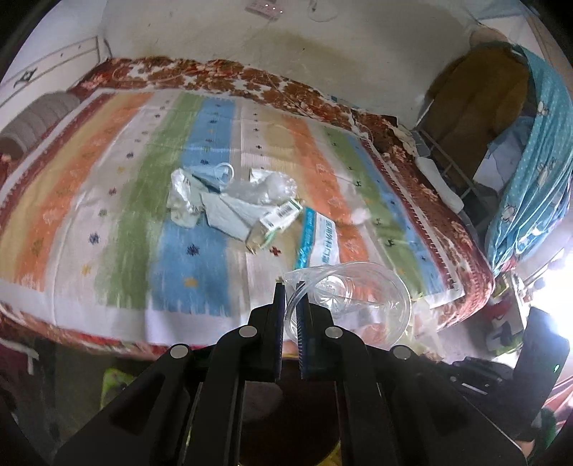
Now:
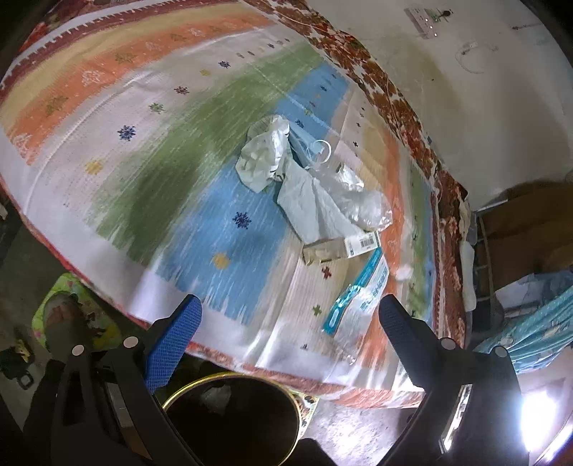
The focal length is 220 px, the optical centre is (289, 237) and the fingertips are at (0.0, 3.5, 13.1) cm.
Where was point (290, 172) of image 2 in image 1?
[204, 201]
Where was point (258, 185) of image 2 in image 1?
[190, 222]
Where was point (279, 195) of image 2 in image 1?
[208, 219]
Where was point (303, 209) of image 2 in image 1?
[227, 219]
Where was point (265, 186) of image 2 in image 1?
[197, 220]
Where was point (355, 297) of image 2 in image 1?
[311, 256]
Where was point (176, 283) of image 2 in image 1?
[168, 309]
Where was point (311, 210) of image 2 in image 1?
[232, 216]
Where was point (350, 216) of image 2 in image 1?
[262, 202]
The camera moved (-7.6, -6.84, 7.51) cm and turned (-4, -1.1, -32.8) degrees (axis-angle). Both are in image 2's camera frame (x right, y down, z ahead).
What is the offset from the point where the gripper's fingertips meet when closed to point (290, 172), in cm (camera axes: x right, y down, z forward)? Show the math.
In image 1: (204, 201)
Lens distortion: too large to triangulate
Depth: about 27.2 cm
Right of the camera: about 0.0 cm
Down from the camera: about -8.2 cm
From the fingertips = (right, down, depth) - fingertips = (0.0, -8.2, 27.2) - (0.0, 3.5, 13.1) = (0.0, -11.7, 14.1) cm
Between the fingers? no
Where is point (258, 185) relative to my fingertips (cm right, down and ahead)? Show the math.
In image 1: (190, 222)
Lens distortion: too large to triangulate
Depth: about 27.7 cm
Right of the camera: about -4.1 cm
Down from the camera: about -6.6 cm
From the fingertips = (right, down, depth) - fingertips = (-4.1, -6.6, 27.7) - (0.0, 3.5, 13.1) = (-4.1, -10.1, 14.6) cm
Between the fingers? no
